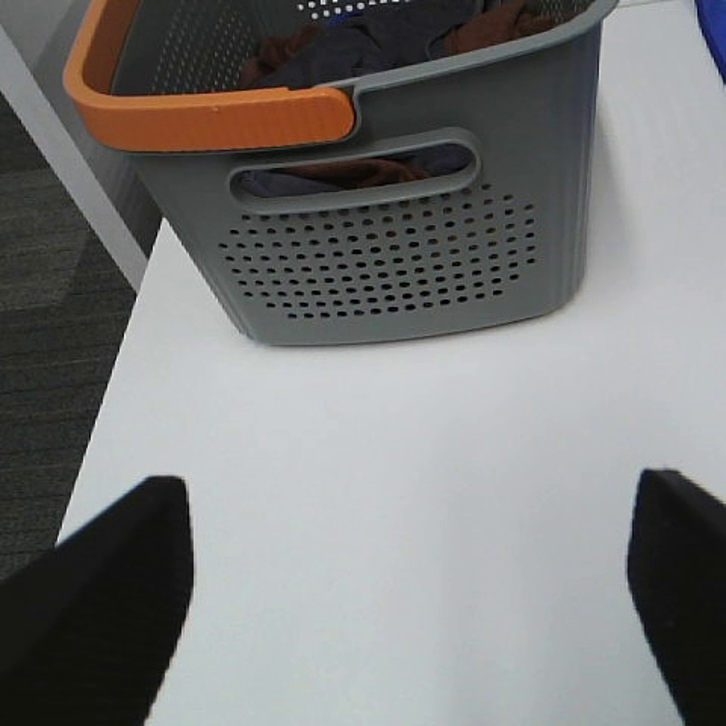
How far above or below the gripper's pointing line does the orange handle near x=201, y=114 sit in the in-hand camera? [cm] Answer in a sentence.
According to the wrist camera, the orange handle near x=201, y=114 sits relative to the claw's center line at 4.5 centimeters up.
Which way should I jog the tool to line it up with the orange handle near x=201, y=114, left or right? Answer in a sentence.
To center on the orange handle near x=201, y=114, the arm must translate left.
